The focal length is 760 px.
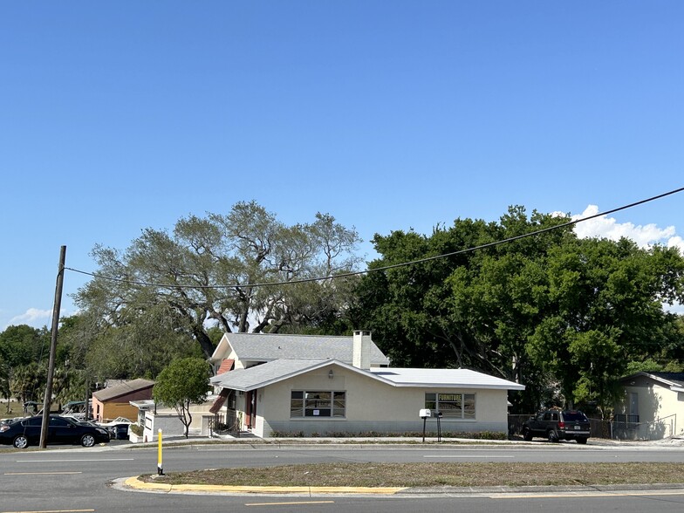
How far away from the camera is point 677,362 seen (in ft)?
251

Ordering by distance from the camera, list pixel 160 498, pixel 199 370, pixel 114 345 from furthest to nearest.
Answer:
pixel 114 345, pixel 199 370, pixel 160 498

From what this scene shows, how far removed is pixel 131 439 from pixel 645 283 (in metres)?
33.1

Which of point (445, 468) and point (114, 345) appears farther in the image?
point (114, 345)

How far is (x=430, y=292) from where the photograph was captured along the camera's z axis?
189ft

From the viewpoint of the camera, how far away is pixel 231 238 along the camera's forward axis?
6419 centimetres

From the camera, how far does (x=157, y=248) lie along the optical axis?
200 ft

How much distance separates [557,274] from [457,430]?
13450 mm

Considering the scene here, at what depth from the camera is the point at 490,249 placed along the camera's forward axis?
5597 centimetres

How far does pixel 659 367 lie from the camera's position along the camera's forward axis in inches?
2864

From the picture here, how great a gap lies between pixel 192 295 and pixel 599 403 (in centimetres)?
3260

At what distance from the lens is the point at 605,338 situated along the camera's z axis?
44344mm

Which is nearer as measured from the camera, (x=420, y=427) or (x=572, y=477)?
(x=572, y=477)

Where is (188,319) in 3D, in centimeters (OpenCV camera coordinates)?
(-1253, 515, 6150)

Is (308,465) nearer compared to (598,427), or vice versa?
(308,465)

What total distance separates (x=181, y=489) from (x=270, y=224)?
49.2 meters

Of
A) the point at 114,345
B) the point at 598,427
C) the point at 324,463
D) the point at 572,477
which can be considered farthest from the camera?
the point at 114,345

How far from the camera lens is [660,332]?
182ft

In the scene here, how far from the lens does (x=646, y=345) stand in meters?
50.8

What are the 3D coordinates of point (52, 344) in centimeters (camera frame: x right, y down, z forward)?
(-1307, 396, 3416)

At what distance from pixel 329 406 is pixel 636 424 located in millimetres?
21018

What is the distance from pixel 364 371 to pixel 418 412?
3.56 m

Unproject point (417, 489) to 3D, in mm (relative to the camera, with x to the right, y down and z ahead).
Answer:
(1571, 4839, 15734)
